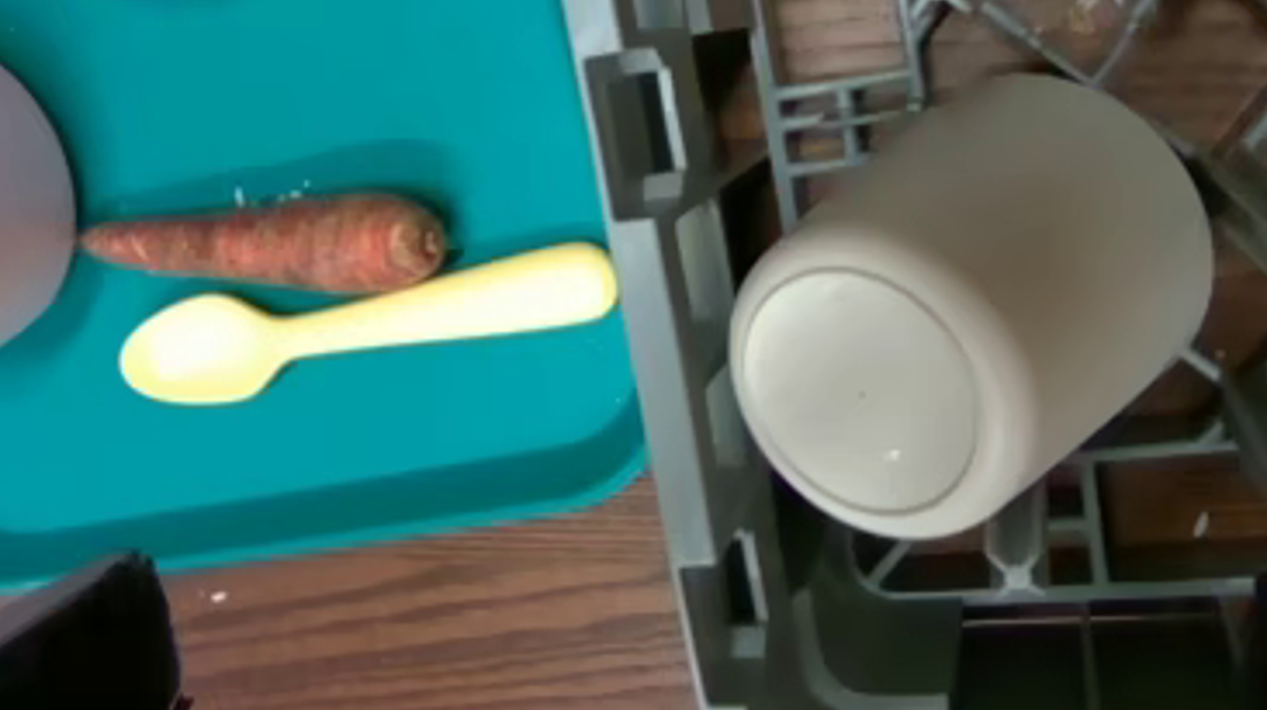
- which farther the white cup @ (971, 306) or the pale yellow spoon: The pale yellow spoon
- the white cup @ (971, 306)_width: 2in
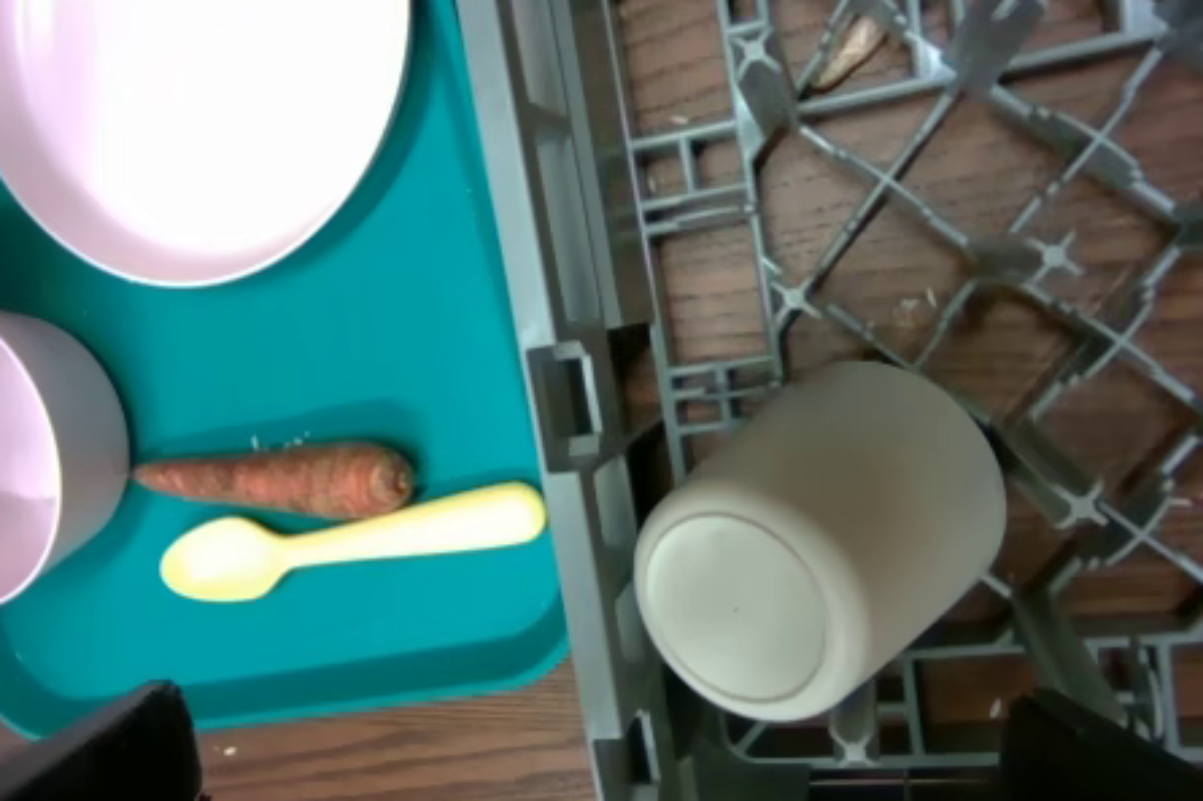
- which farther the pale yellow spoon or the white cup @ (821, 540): The pale yellow spoon
